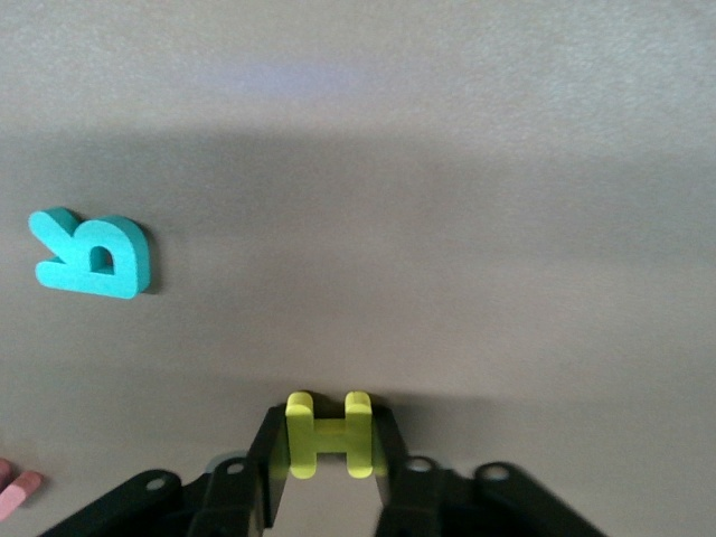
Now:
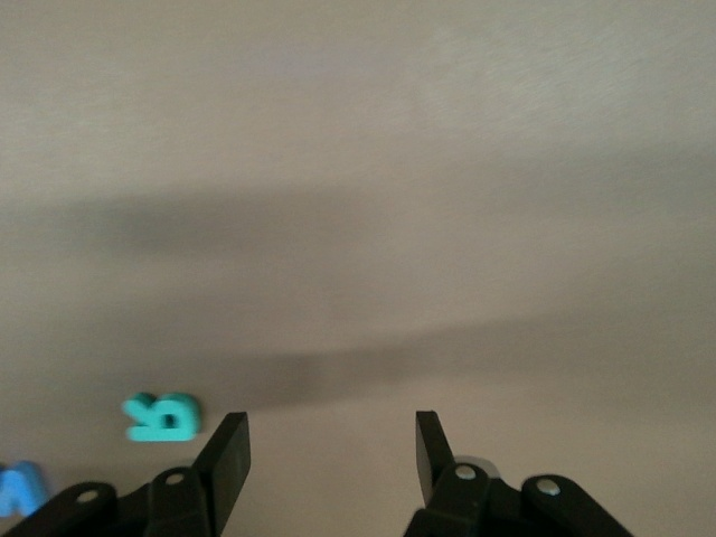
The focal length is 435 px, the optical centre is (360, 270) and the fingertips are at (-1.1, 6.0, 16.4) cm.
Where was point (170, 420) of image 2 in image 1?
[103, 258]
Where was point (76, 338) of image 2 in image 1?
out of view
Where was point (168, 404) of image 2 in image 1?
[101, 231]
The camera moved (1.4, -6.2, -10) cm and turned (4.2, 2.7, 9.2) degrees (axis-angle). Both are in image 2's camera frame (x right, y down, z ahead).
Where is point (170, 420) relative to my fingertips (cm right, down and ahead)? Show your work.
Same point in image 1: (103, 258)
Lens distortion: small
With the camera's turn undone = (103, 258) rotated by (-4.2, -2.7, -9.2) degrees = (77, 334)
Disparity in x = 77 − 170 = -93 px
Pixels from centre = 77 − 360 = -283 px
Depth = (focal length × move right − pixels from centre × move ahead) ÷ disparity = (435 × 1.4 − (-283) × (-10)) ÷ (-93) = (609 − 2830) ÷ (-93) = -2221 ÷ (-93) = 23.9 cm
Right of the camera ≈ -10.6 cm
Down from the camera ≈ 8.3 cm
Offset = (right, down, depth) − fingertips = (-10.6, 8.3, 23.9) − (-1.1, 6.0, 16.4) = (-9.5, 2.3, 7.5) cm
Would closing now pinch that exact spot? no
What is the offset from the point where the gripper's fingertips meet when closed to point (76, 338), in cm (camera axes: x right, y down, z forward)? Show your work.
Same point in image 1: out of view, so can't triangulate
Depth ≈ 22.7 cm
Right of the camera ≈ -15.0 cm
Down from the camera ≈ 3.6 cm
Offset = (right, down, depth) − fingertips = (-15.0, 3.6, 22.7) − (-1.1, 6.0, 16.4) = (-13.9, -2.4, 6.3) cm
Would closing now pinch that exact spot? no
